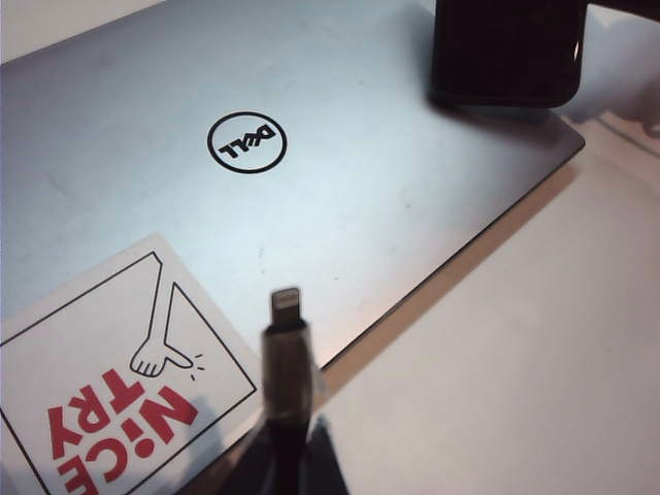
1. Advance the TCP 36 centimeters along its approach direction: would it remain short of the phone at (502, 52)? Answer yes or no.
No
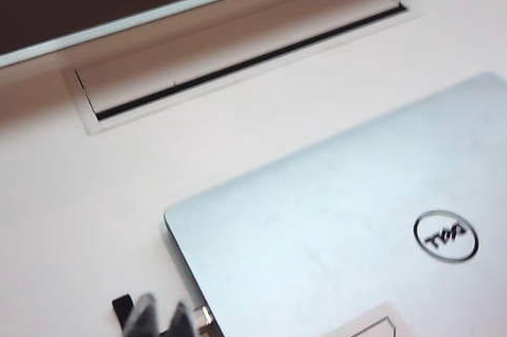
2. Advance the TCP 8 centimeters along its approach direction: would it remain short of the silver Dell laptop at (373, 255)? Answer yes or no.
Yes
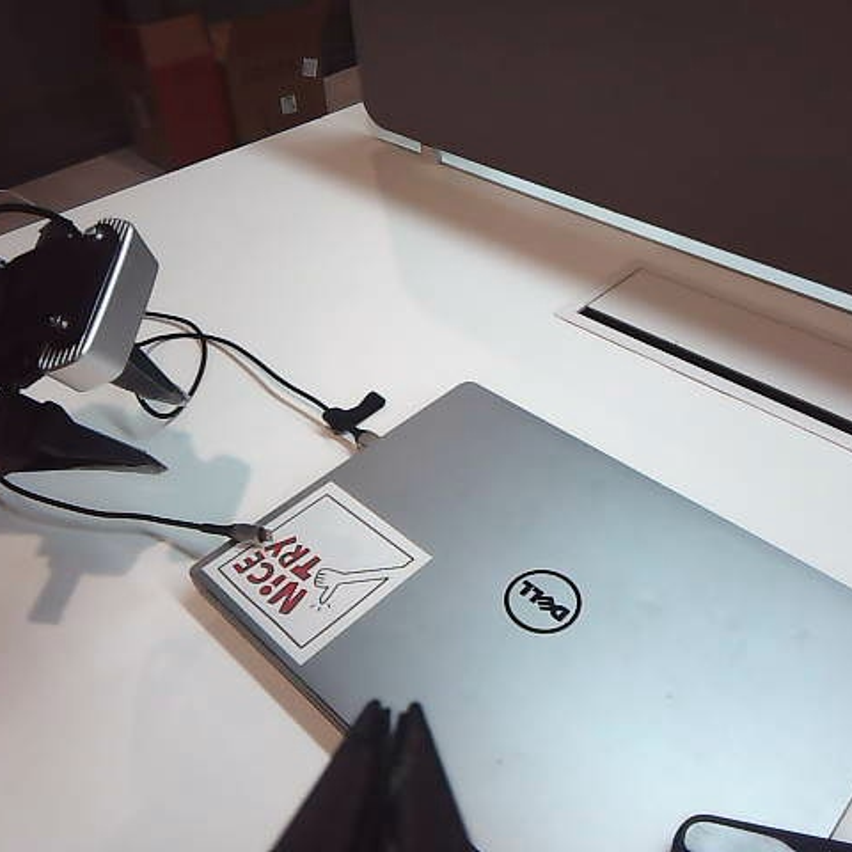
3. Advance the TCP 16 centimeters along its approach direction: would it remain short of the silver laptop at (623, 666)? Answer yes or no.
Yes
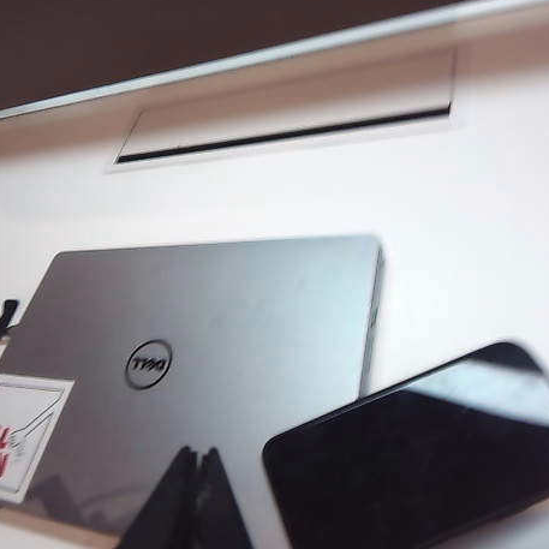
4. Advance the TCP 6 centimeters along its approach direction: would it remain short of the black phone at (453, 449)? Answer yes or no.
Yes
